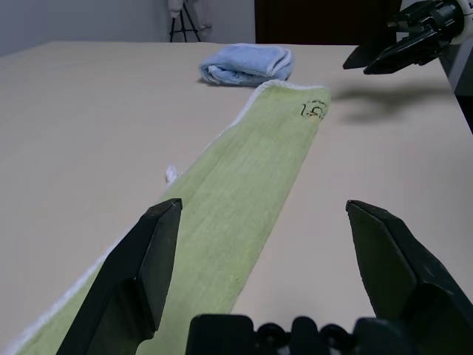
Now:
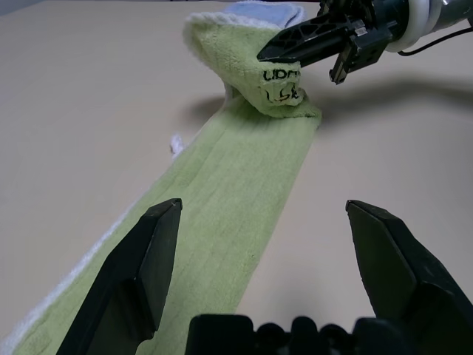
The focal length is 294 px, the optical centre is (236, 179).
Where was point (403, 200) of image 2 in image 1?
hidden
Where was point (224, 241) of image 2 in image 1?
[211, 265]
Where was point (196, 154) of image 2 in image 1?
[190, 183]
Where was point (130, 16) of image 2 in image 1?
[135, 54]
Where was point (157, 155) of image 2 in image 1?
[153, 184]
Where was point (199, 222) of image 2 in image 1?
[188, 247]
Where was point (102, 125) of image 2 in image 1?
[103, 155]
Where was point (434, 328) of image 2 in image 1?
on the gripper
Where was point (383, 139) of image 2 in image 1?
[364, 171]
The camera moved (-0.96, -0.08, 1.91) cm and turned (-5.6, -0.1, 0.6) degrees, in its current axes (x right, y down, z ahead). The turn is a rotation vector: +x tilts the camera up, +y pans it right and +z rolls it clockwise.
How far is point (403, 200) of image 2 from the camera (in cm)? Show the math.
In image 1: hidden, so can't triangulate
Depth by eye: about 23.7 cm
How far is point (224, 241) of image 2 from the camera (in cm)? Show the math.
In image 1: (211, 265)
Lens distortion: small
Corrected for the turn = (211, 265) rotated by (5.6, 0.1, -0.6) degrees = (213, 235)
Shift in x = 213 - 224 = -11 px
Pixels from centre = 213 - 236 = -23 px
Depth = (focal length * move right - pixels from centre * move ahead) / shift = (294 * (-0.96) - (-23) * 1.91) / (-11) = (-282.24 - (-43.93)) / (-11) = -238.31 / (-11) = 21.7 cm
